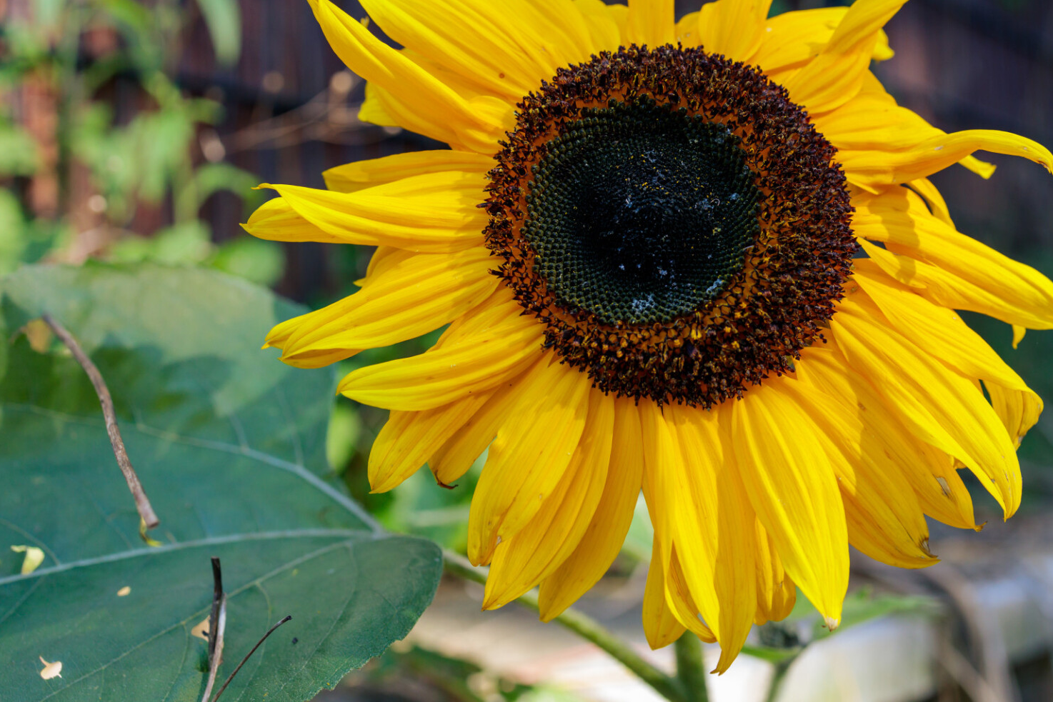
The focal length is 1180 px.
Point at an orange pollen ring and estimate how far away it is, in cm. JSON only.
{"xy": [762, 271], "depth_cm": 28.2}
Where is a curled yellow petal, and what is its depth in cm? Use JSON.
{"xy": [795, 493], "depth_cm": 25.8}
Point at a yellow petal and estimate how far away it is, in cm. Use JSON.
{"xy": [733, 557], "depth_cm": 25.9}
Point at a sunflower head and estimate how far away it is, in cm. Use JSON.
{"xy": [659, 276], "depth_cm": 29.0}
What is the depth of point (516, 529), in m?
0.254
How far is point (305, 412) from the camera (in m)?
0.329
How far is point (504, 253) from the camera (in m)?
0.271
